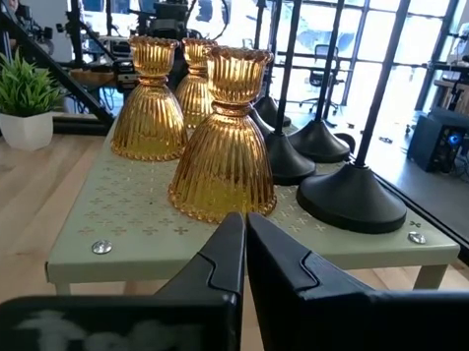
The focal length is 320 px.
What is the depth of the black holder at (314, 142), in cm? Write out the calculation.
Real size: about 4.5 cm
Edges: (303, 128), (335, 162)
Apparent size = sqrt((335 - 303)^2 + (162 - 128)^2) = 47 px
Depth = focal length * real size / apparent size = 320 * 4.5 / 47 = 30.6 cm
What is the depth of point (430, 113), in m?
3.383
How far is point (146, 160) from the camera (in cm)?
25.8
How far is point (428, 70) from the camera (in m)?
4.027
